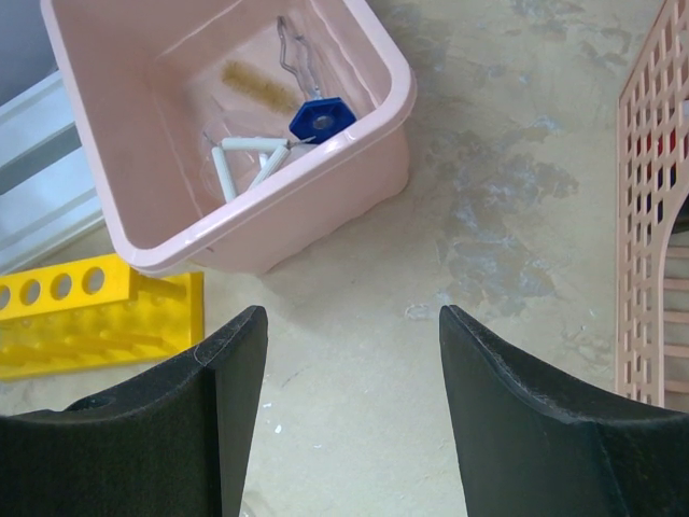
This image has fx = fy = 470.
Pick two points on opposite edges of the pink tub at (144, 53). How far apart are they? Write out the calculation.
Actual span ≈ 22.7 cm
Edge pixels: (81, 137), (405, 137)
Apparent span = 405 - 81 = 324 px
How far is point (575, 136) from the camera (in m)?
0.377
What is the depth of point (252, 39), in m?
0.488
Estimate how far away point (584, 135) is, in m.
0.375
